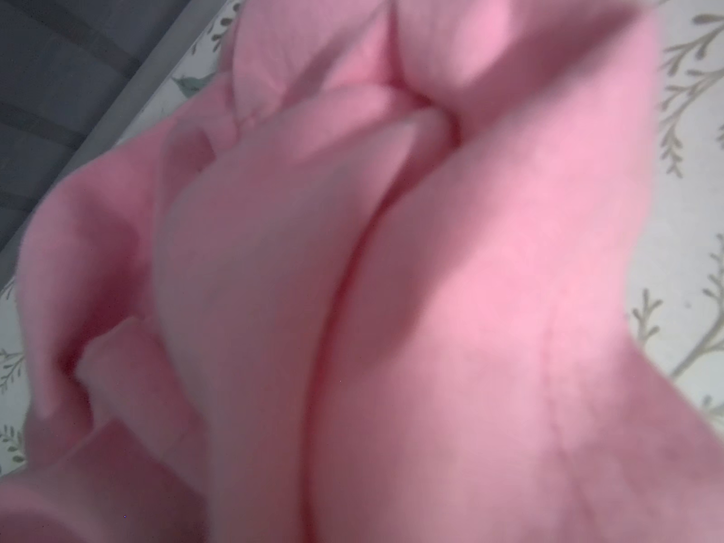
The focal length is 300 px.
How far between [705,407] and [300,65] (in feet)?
0.470

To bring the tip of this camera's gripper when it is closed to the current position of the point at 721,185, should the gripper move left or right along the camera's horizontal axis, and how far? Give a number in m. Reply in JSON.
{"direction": "right", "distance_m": 0.097}

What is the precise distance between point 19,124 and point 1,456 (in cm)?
17.4

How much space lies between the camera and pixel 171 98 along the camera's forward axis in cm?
13.9

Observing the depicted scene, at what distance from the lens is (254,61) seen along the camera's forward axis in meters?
0.094

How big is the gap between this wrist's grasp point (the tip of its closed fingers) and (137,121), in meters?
0.167

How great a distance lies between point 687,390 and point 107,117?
28.0cm

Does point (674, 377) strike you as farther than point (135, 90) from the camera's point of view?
No

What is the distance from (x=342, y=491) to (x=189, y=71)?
0.163 m

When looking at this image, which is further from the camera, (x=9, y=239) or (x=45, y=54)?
(x=9, y=239)

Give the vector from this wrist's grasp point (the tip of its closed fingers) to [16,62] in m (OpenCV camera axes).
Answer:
(-0.164, -0.144, 0.051)

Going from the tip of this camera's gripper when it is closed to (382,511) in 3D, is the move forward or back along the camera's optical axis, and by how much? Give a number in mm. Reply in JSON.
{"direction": "back", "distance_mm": 40}

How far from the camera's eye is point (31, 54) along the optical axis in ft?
0.481

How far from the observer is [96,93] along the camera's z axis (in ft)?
0.574

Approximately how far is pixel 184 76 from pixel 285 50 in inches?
3.06

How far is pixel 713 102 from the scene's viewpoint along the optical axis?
3.25 inches

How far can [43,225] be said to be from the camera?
10.4cm

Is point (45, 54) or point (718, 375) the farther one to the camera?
point (45, 54)

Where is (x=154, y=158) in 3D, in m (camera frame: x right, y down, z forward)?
(-0.080, -0.041, 0.118)

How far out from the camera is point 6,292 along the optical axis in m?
0.174

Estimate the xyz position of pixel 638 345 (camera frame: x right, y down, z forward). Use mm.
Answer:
(78, 19, 86)

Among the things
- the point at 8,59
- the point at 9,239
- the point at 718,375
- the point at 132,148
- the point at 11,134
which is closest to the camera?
the point at 718,375

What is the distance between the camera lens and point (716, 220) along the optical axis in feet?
0.269

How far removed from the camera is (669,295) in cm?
8.5

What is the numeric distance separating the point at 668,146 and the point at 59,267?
0.635ft

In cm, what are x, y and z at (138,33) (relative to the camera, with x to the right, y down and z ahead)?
(-12.1, -12.0, 16.4)

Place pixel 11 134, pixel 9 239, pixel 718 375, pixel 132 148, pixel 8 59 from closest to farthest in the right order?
pixel 718 375
pixel 132 148
pixel 8 59
pixel 11 134
pixel 9 239
